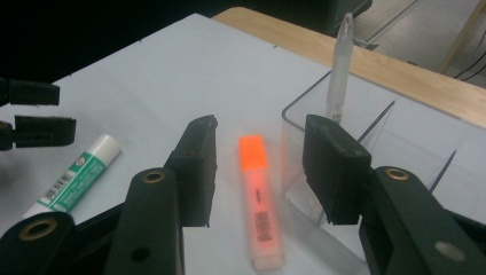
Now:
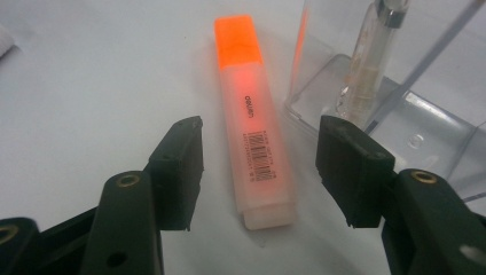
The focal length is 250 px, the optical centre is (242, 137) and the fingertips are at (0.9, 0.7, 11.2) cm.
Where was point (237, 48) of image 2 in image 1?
[252, 157]
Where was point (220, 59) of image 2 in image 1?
[242, 163]
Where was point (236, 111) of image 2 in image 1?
[251, 198]
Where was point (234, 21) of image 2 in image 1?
[251, 140]
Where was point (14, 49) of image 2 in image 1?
[121, 153]
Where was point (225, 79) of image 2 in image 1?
[245, 177]
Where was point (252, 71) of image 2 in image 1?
[261, 173]
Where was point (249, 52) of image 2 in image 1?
[259, 160]
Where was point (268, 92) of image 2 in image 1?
[270, 186]
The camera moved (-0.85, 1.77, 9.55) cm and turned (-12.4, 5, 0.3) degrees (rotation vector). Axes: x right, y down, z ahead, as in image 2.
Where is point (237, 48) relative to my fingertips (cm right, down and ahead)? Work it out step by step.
Same point in image 1: (252, 157)
Lens distortion: small
With the camera's turn undone = (252, 157) rotated by (12.4, -5, -0.3) degrees = (230, 103)
Shift in y = 103 - 48 = 55 px
Pixels from centre = 103 - 137 = -34 px
Depth = (focal length * move down - pixels from centre * move ahead) / shift = (250 * 1.77 - (-34) * 9.55) / 55 = (442.5 - (-324.7)) / 55 = 767.2 / 55 = 13.9 cm
Right of the camera = (x - centre x) * depth / focal length = (237 - 242) * 13.9 / 250 = -0.3 cm
Down from the camera = (y - centre y) * depth / focal length = (48 - 137) * 13.9 / 250 = -4.9 cm
Offset = (right, down, depth) - fingertips = (-0.3, -4.9, 13.9) - (0.9, 0.7, 11.2) = (-1.2, -5.6, 2.7) cm
Would the fingertips close on that exact spot? no
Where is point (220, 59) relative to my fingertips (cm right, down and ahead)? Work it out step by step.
Same point in image 1: (242, 163)
Lens distortion: small
With the camera's turn undone = (242, 163) rotated by (12.4, -5, -0.3) degrees = (220, 109)
Shift in y = 109 - 59 = 50 px
Pixels from centre = 109 - 137 = -28 px
Depth = (focal length * move down - pixels from centre * move ahead) / shift = (250 * 1.77 - (-28) * 9.55) / 50 = (442.5 - (-267.4)) / 50 = 709.9 / 50 = 14.2 cm
Right of the camera = (x - centre x) * depth / focal length = (220 - 242) * 14.2 / 250 = -1.2 cm
Down from the camera = (y - centre y) * depth / focal length = (59 - 137) * 14.2 / 250 = -4.4 cm
Offset = (right, down, depth) - fingertips = (-1.2, -4.4, 14.2) - (0.9, 0.7, 11.2) = (-2.1, -5.1, 3.0) cm
Would the fingertips close on that exact spot? no
